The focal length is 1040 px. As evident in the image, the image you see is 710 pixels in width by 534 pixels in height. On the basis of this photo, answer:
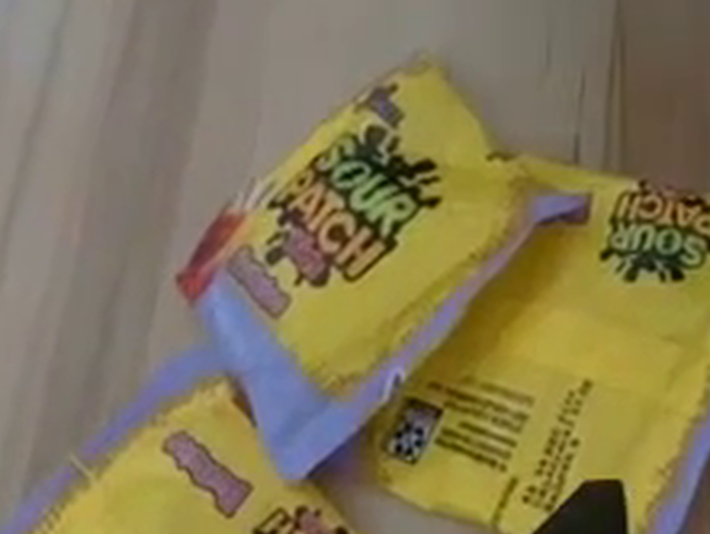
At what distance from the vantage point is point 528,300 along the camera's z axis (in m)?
0.203

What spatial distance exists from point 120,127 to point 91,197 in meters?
0.021

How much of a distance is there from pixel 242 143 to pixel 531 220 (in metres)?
0.092

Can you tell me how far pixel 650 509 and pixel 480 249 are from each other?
0.207ft

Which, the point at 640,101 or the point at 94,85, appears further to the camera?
the point at 94,85

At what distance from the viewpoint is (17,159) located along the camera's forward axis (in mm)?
305

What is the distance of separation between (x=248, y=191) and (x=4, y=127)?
0.297 ft

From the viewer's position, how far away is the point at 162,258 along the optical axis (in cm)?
26.6

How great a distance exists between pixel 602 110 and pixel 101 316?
0.421 ft

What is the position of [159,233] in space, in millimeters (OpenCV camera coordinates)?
(-45, -8, 271)

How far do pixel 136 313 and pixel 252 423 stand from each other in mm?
56

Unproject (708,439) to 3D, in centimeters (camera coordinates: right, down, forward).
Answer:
(6.2, 3.0, 17.4)

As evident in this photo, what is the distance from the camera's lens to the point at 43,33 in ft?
1.064

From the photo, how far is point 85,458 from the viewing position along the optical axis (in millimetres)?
236

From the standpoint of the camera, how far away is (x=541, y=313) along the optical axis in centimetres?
20.0

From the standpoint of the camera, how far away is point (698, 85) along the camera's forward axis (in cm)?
22.0

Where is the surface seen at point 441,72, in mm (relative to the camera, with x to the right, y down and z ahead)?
(21, -45, 245)

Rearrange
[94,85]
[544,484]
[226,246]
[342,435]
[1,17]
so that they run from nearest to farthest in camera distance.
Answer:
1. [544,484]
2. [342,435]
3. [226,246]
4. [94,85]
5. [1,17]

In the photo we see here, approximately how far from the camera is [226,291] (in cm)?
23.7

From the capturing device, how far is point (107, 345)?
262 millimetres

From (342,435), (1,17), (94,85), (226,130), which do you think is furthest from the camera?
(1,17)

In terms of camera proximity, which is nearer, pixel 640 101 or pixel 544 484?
pixel 544 484

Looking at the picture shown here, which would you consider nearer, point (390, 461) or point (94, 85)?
point (390, 461)
